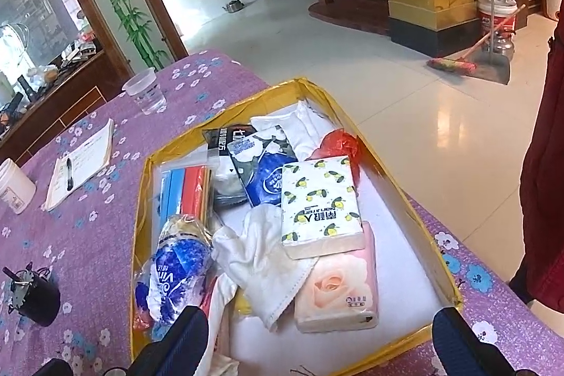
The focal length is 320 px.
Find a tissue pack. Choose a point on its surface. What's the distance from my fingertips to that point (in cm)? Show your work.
Where the fingertips would meet: at (321, 309), depth ≈ 12.9 cm
Tissue pack: at (319, 205), depth ≈ 21.8 cm
Forward = object depth - fingertip depth = 21.8 - 12.9 = 8.9 cm
Right of the fingertips ≈ 0.0 cm
Down from the fingertips ≈ -4.7 cm
Distance = √(forward² + right² + down²) = √(8.9² + 0.0² + (-4.7)²) = 10.1 cm
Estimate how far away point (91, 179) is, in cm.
46.7
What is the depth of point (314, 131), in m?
0.341
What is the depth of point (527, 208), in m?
0.348
